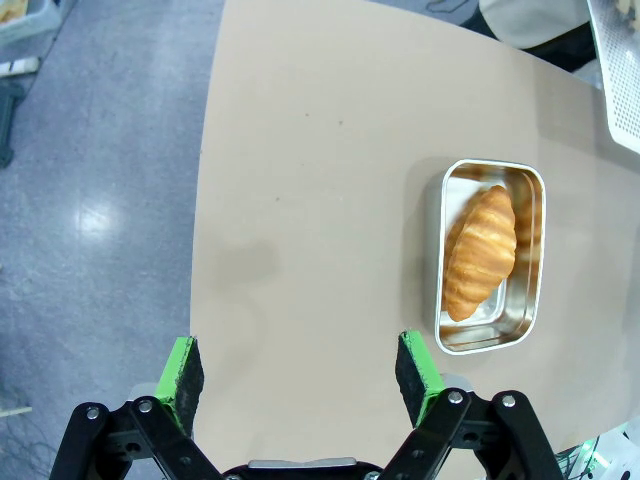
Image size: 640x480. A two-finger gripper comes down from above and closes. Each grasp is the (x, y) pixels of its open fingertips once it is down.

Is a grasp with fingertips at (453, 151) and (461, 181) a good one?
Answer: Yes

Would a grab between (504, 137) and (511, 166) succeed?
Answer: No

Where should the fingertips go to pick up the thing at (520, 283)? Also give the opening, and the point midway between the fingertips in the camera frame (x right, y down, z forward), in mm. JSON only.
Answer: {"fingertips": [[505, 189], [518, 158]], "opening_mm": 41, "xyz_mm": [212, -79, 355]}

